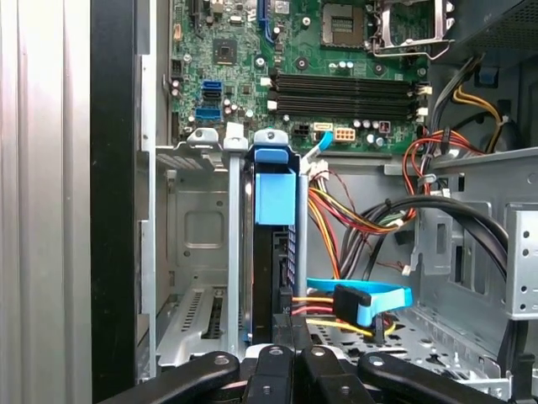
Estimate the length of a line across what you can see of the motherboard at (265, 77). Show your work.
Actual size: about 24.5 cm
Opposite edges: (171, 77), (424, 77)
Size in pixels = 424 - 171 = 253 px
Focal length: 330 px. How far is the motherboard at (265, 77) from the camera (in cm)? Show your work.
Depth = focal length * actual size / size in pixels = 330 * 24.5 / 253 = 32.0 cm
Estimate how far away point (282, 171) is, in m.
0.175
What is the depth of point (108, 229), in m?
0.149
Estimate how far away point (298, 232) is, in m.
0.184
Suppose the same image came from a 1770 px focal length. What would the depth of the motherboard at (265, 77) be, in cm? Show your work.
Depth = focal length * actual size / size in pixels = 1770 * 24.5 / 253 = 171.4 cm
